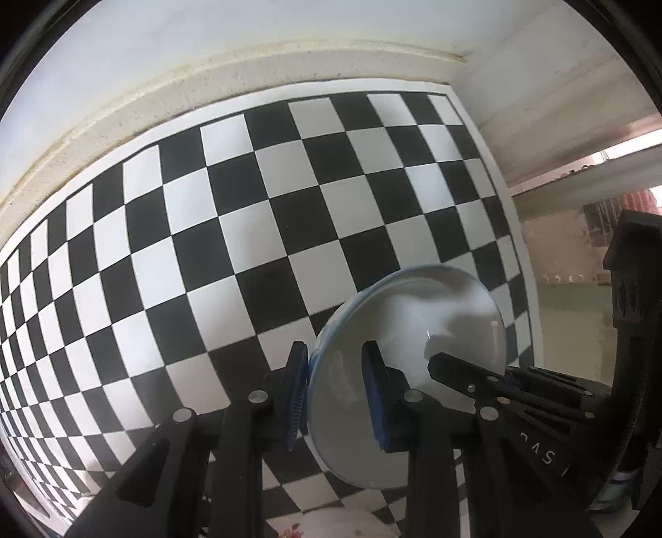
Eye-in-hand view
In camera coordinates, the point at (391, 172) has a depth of 19.2 centimetres.
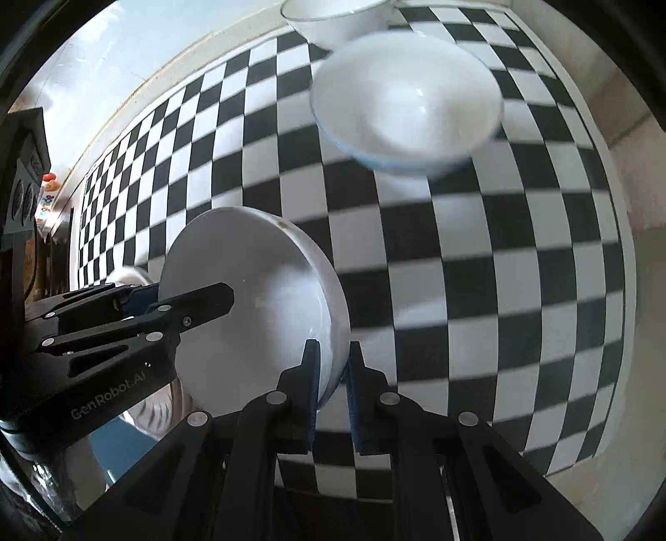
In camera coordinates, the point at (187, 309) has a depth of 12.7 centimetres.
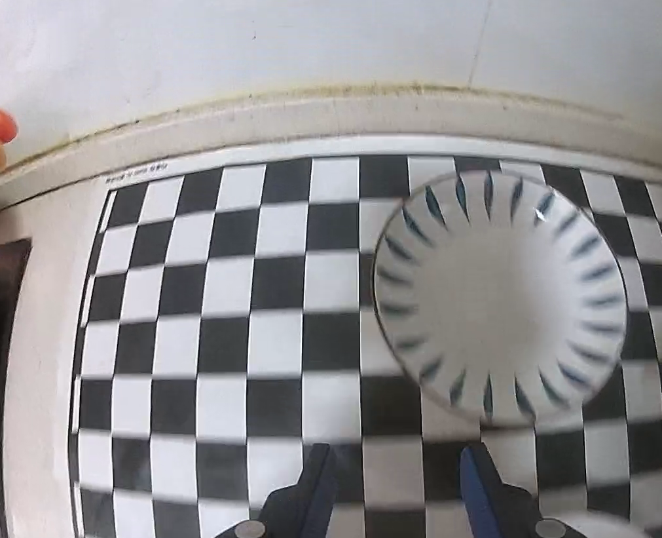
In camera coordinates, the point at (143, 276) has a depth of 28.5 centimetres.
